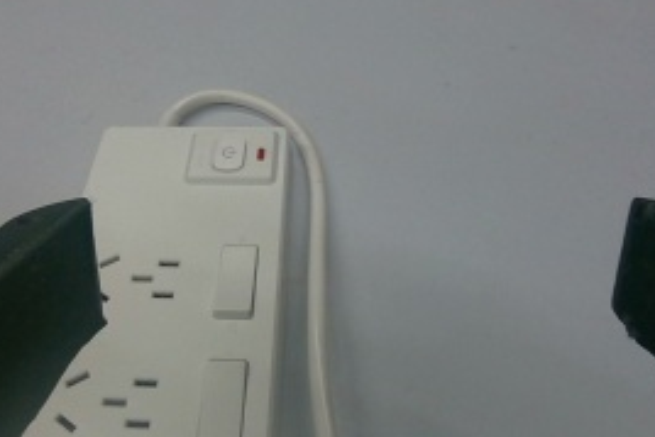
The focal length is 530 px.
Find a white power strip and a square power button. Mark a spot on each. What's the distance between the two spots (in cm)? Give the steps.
White power strip: pixel (160, 406), depth ~ 17.2 cm
Square power button: pixel (230, 152), depth ~ 22.9 cm
Offset across the image ~ 8.7 cm
Depth offset = 22.9 - 17.2 = 5.7 cm
Total distance = sqrt(offset across the image**2 + depth offset**2) = sqrt(8.7**2 + 5.7**2) = 10.4 cm
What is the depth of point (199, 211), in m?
0.22
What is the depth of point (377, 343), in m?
0.21
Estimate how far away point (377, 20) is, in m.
0.32
